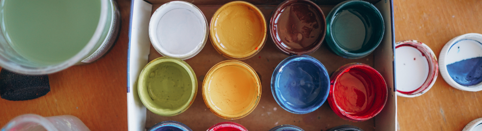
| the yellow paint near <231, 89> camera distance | 160 millimeters. |
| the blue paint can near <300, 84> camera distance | 162 millimeters. |
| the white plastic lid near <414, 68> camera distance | 178 millimeters. |
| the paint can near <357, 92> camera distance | 162 millimeters. |
